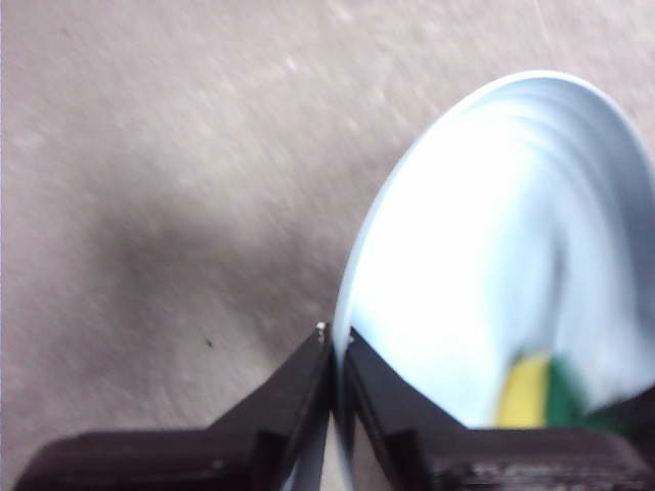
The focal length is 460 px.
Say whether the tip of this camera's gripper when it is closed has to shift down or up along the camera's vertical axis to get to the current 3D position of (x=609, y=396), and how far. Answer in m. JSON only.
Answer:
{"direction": "down", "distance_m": 0.038}

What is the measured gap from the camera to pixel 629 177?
0.658ft

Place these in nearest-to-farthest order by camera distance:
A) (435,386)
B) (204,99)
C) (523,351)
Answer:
1. (435,386)
2. (523,351)
3. (204,99)

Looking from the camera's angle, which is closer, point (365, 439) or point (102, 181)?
point (365, 439)

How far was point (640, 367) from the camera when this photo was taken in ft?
0.686

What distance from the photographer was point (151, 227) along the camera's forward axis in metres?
0.287

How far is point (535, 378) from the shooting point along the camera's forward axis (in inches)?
7.48

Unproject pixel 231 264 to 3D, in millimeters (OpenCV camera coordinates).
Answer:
(-64, 11, 287)

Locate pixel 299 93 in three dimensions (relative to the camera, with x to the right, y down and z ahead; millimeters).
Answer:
(-28, -118, 359)

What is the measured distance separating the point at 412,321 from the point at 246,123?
0.756 ft

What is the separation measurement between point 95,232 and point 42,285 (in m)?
0.041

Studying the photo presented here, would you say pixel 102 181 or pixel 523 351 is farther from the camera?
pixel 102 181

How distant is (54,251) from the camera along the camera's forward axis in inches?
10.68

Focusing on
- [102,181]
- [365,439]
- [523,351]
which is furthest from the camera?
[102,181]

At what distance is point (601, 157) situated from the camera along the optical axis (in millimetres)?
195

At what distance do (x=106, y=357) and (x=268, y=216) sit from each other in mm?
125

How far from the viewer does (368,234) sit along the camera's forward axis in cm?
13.2

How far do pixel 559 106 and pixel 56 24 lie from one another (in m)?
0.344

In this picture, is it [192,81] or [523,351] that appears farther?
[192,81]

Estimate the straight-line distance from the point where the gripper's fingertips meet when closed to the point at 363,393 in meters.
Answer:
0.042

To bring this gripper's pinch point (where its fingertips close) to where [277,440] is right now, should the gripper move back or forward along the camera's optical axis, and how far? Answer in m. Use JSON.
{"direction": "back", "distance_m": 0.065}

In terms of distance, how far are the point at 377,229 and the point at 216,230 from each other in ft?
0.569

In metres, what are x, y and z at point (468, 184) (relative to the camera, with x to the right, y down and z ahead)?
(0.048, -0.022, 0.168)

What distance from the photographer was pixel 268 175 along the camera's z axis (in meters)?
0.321

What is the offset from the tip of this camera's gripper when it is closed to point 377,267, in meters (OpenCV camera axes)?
(0.013, -0.020, 0.014)

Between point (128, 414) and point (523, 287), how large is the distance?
0.206 meters

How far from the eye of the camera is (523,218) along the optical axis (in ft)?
0.613
